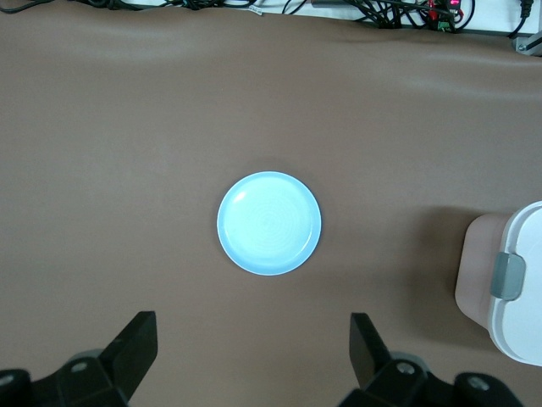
the point at column 376, row 170 distance to camera: 61 cm.
camera range to the point at column 296, row 257: 60 cm.
the point at column 105, row 308 camera distance: 60 cm.
the point at column 28, row 75 depth from viewpoint: 59 cm.
lens-to-point at column 422, row 125 distance: 61 cm.
the point at column 221, row 281 depth value: 60 cm.
distance camera to the point at column 78, row 282: 60 cm.
